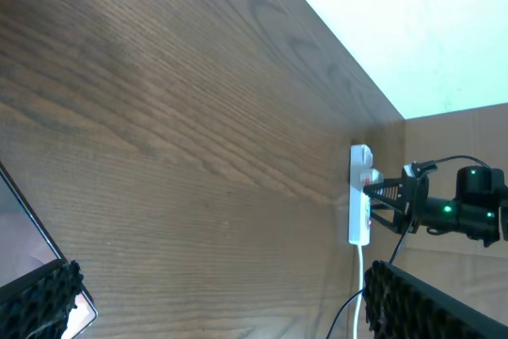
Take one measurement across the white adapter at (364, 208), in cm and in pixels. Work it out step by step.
Actual size: about 20.2 cm
Edges: (364, 245), (366, 145)
Apparent size = sqrt((366 - 364)^2 + (245 - 145)^2) = 100 px
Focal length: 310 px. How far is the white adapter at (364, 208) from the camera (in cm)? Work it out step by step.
Depth = focal length * actual size / apparent size = 310 * 20.2 / 100 = 62.6 cm
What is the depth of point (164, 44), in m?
0.309
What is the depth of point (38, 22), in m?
0.226
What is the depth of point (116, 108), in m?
0.268
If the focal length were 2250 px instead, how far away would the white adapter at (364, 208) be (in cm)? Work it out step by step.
Depth = focal length * actual size / apparent size = 2250 * 20.2 / 100 = 454.5 cm
